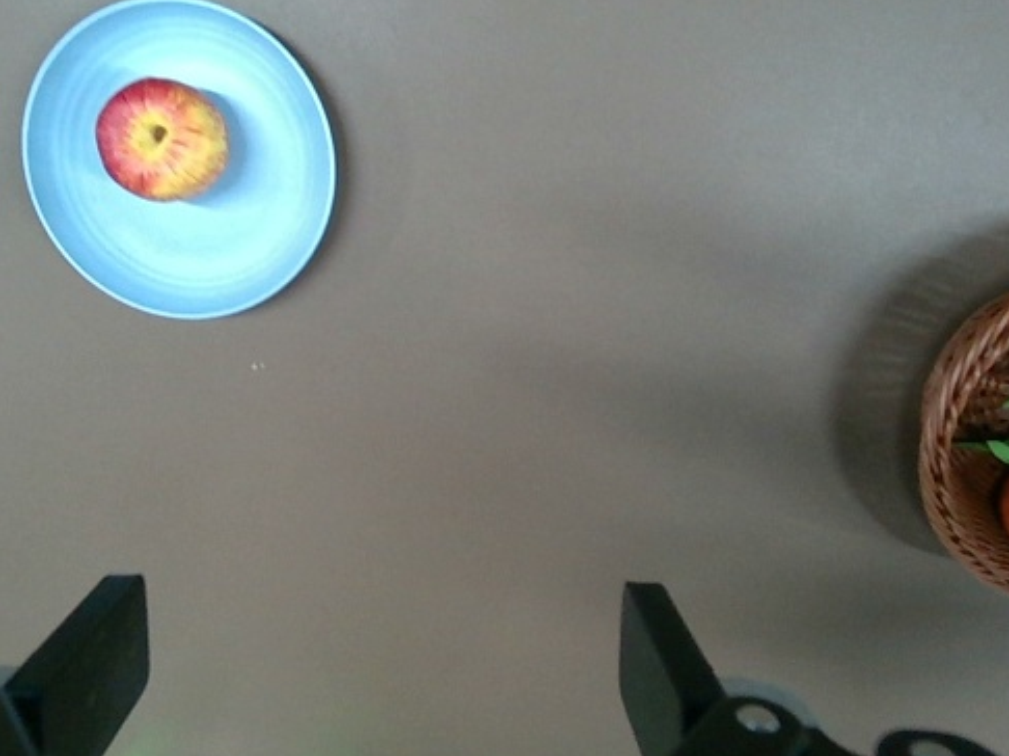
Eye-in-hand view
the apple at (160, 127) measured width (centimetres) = 7
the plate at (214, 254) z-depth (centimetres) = 53
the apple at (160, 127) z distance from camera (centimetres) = 46
